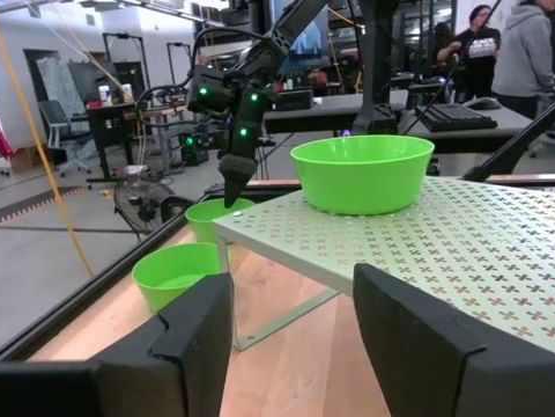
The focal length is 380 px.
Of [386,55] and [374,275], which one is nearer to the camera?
[374,275]

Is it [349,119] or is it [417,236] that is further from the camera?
[349,119]

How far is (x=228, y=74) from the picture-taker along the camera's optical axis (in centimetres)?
60.0

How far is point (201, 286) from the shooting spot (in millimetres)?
89

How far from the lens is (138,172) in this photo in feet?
13.336

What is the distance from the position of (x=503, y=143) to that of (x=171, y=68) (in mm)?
4820

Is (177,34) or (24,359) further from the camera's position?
(177,34)

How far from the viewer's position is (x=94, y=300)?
44.6 centimetres

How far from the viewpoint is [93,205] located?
142.90 inches

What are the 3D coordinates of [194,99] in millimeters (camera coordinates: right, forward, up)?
(-132, 586, 173)

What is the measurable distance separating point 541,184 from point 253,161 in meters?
0.505

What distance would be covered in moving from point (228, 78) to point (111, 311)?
391mm

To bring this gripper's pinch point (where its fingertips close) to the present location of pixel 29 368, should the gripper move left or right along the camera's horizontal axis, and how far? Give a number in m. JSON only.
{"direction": "left", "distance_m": 0.027}

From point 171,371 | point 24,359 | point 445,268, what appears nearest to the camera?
point 171,371

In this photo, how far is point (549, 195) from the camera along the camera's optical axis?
1.021 ft

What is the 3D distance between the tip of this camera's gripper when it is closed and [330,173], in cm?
19.4

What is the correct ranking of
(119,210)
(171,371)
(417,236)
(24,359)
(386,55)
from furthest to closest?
1. (119,210)
2. (386,55)
3. (24,359)
4. (417,236)
5. (171,371)

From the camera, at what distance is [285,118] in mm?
1113

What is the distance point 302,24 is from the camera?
0.629 m

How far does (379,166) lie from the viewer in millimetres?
281

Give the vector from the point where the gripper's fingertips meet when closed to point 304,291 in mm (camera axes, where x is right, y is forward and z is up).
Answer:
(28, 336, -78)

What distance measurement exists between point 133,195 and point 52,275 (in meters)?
0.720

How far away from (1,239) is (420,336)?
12.065 ft

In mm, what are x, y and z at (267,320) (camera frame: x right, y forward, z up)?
(-11, 396, -119)

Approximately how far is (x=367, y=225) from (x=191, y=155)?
463.5cm

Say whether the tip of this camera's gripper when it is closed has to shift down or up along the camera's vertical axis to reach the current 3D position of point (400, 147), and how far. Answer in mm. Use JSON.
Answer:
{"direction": "up", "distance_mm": 78}

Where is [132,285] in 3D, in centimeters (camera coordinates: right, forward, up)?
(-19.0, 47.7, -10.1)
